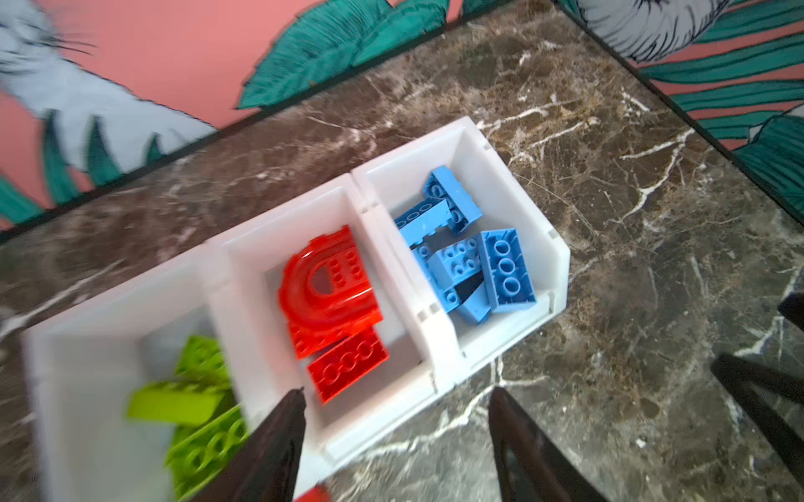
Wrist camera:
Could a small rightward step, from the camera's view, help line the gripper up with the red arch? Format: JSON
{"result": "no"}
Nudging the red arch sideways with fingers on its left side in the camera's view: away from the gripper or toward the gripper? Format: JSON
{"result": "toward the gripper"}
